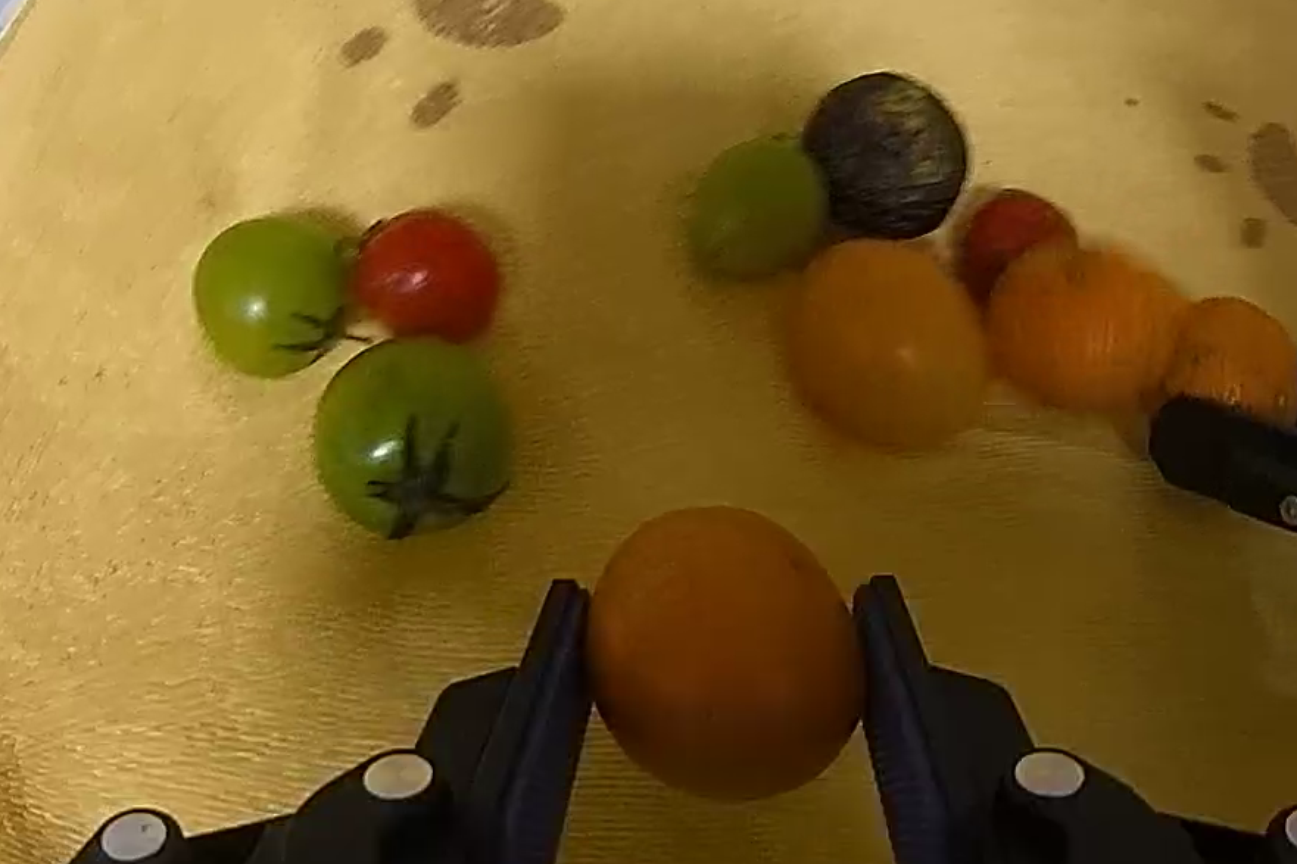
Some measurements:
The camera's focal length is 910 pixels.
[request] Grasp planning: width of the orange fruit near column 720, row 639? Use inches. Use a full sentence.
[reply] A grasp on the orange fruit near column 720, row 639 requires a jaw opening of about 1.3 in.
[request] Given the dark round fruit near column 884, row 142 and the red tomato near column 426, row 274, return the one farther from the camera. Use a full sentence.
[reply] Comparing the dark round fruit near column 884, row 142 with the red tomato near column 426, row 274, the object at greater depth is the dark round fruit.
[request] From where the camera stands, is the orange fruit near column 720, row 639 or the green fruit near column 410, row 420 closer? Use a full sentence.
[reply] Depth-wise, of the orange fruit near column 720, row 639 and the green fruit near column 410, row 420, the nearer is the orange fruit.
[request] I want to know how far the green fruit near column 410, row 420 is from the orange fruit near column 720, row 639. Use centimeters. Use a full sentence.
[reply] The estimated distance from the orange fruit near column 720, row 639 to the green fruit near column 410, row 420 is 6.2 cm.
